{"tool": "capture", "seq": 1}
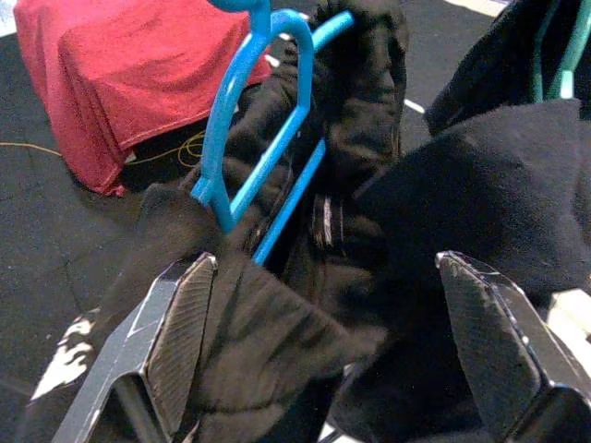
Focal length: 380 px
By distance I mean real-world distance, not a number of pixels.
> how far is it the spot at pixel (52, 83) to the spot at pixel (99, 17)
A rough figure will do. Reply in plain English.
roughly 22cm
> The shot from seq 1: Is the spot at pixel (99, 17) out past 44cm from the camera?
Yes
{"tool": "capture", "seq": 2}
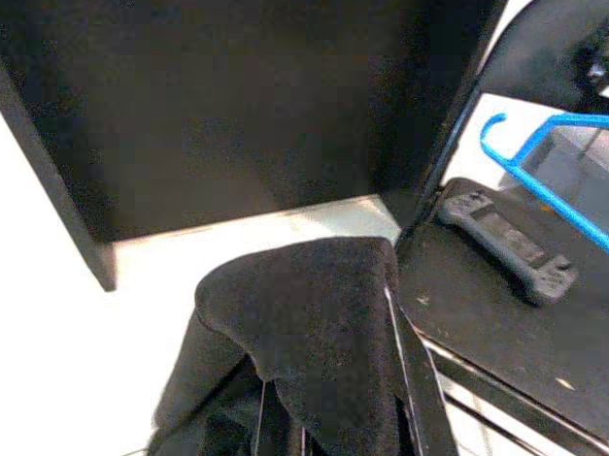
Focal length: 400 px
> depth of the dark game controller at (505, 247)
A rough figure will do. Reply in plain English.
58cm, roughly.
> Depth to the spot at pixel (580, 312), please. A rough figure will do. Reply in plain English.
Close to 56cm.
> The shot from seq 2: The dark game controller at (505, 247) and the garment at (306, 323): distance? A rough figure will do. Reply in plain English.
~59cm
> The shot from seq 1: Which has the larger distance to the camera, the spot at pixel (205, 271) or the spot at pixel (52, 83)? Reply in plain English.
The spot at pixel (52, 83) is the more distant one.
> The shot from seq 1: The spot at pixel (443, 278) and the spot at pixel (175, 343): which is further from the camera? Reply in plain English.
The spot at pixel (443, 278) is deeper.
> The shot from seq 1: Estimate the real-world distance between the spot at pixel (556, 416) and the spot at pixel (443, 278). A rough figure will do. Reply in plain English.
Approximately 5cm.
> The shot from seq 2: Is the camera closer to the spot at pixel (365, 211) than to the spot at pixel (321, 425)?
No
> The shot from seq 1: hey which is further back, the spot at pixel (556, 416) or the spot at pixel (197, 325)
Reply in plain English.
The spot at pixel (197, 325) is further.
